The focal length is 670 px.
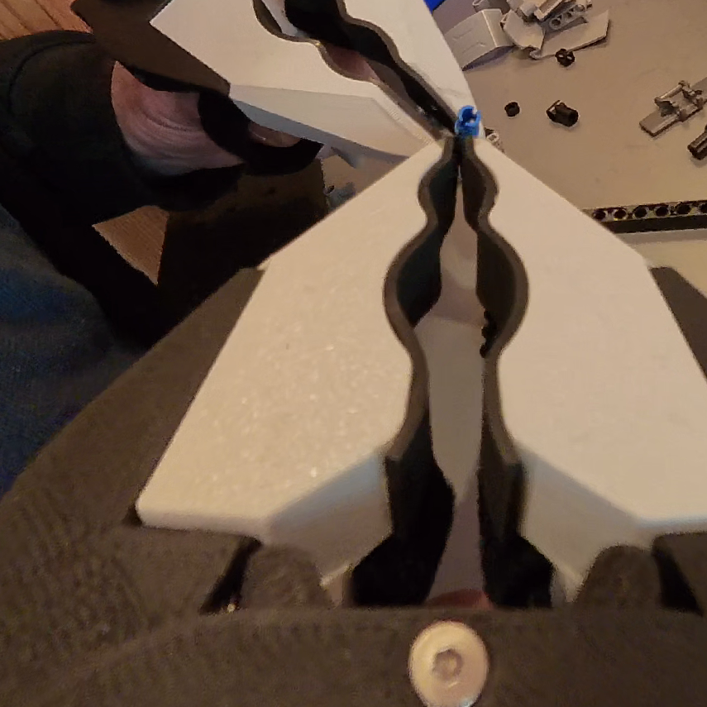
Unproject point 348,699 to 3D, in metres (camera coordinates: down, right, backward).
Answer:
(0.023, 0.000, -0.055)

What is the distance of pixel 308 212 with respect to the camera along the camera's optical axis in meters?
0.343

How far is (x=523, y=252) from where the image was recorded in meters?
0.095

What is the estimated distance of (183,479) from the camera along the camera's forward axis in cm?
7.4

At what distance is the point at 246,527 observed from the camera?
0.231 feet

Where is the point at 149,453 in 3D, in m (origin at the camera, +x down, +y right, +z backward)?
(0.009, -0.020, -0.077)

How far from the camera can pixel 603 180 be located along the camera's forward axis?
264mm

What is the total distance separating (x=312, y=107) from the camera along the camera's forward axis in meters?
0.166

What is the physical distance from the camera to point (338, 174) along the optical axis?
0.373 metres

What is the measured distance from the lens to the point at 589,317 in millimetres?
84

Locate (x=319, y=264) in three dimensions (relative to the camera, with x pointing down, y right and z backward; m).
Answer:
(-0.014, -0.004, -0.097)

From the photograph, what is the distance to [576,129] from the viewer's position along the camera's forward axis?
0.289 m
